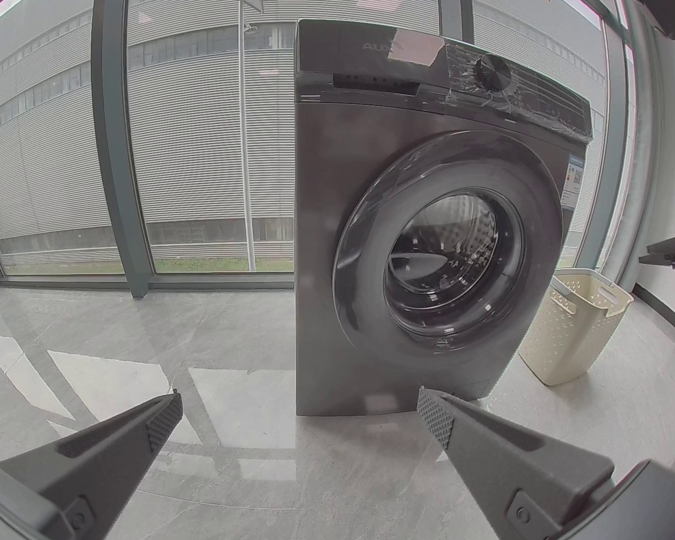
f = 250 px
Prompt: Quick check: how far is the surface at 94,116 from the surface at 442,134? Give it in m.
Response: 1.221

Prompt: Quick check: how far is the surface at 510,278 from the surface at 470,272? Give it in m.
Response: 0.089

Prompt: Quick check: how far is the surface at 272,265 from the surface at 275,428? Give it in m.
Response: 0.800

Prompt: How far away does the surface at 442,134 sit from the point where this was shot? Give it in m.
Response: 0.342

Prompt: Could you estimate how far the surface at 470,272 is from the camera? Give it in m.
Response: 0.521

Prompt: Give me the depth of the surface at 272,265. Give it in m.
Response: 1.234

